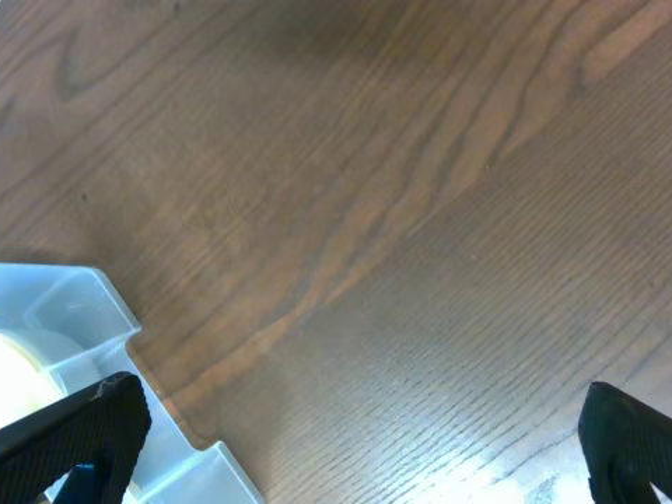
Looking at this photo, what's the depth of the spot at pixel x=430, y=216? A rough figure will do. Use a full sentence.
The spot at pixel x=430, y=216 sits 30 centimeters from the camera.
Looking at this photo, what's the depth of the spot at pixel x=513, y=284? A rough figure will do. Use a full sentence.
The spot at pixel x=513, y=284 sits 29 centimeters from the camera.
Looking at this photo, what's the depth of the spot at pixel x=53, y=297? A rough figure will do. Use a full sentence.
The spot at pixel x=53, y=297 sits 36 centimeters from the camera.
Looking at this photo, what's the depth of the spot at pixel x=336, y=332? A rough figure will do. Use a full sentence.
The spot at pixel x=336, y=332 sits 32 centimeters from the camera.
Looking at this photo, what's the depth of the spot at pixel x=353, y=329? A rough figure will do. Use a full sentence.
The spot at pixel x=353, y=329 sits 31 centimeters from the camera.
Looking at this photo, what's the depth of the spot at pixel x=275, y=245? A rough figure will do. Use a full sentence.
The spot at pixel x=275, y=245 sits 32 centimeters from the camera.
